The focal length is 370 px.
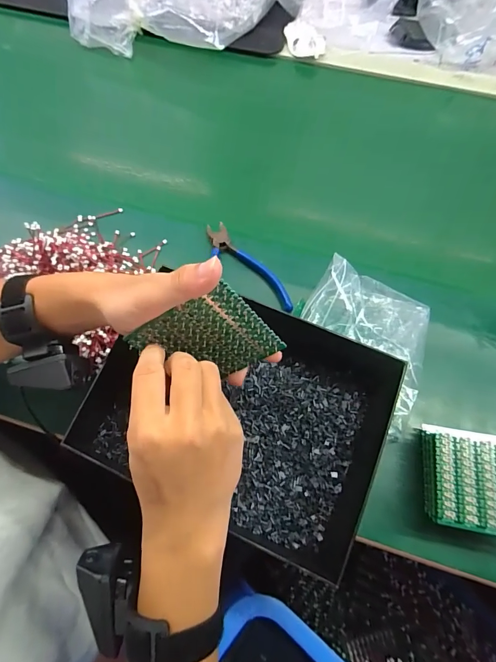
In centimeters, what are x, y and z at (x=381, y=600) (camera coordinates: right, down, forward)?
(21.0, 43.8, 59.4)

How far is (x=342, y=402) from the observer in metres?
0.35

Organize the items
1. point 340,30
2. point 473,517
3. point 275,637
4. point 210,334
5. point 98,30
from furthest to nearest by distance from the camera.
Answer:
point 340,30 → point 98,30 → point 275,637 → point 473,517 → point 210,334

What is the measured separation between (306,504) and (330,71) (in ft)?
2.28

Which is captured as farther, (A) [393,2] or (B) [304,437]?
(A) [393,2]

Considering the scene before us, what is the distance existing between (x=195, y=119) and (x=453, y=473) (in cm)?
65.1

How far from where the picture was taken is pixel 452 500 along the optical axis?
13.11 inches

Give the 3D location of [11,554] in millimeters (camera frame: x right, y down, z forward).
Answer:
(-186, 175, 256)

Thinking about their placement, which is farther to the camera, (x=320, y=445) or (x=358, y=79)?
(x=358, y=79)

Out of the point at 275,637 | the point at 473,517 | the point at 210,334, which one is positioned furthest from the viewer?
the point at 275,637

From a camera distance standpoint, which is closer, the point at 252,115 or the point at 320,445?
the point at 320,445

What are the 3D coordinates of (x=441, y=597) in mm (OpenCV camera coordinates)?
(309, 438, 611)

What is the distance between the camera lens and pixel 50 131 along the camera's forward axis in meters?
0.70

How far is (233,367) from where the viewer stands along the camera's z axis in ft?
0.94

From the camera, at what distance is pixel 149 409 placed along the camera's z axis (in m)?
0.20

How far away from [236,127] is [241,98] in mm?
44

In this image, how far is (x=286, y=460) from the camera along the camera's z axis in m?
0.33

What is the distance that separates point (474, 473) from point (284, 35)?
754 millimetres

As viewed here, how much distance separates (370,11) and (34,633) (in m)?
1.03

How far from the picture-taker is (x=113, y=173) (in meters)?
0.72

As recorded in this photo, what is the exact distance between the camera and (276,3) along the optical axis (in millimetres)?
702

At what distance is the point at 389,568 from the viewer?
1.990 ft
